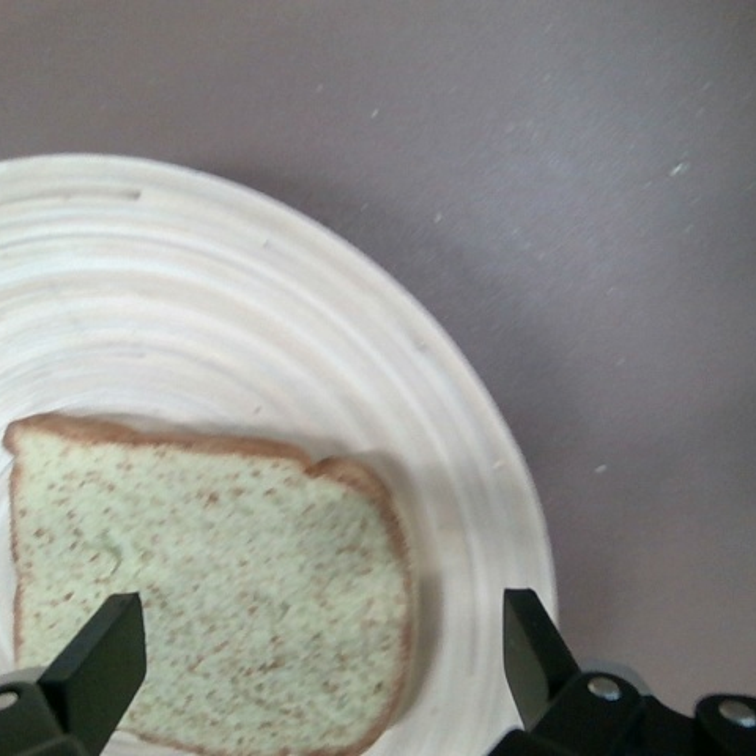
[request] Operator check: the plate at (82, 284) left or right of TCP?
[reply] Left, that's it.
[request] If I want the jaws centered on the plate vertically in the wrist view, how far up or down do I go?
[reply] 8.7 cm up in the wrist view.
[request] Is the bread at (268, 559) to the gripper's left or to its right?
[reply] left
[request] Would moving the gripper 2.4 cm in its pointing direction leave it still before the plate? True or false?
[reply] true
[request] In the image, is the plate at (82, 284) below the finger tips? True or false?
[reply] False.
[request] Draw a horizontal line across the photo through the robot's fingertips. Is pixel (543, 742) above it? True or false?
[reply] False.
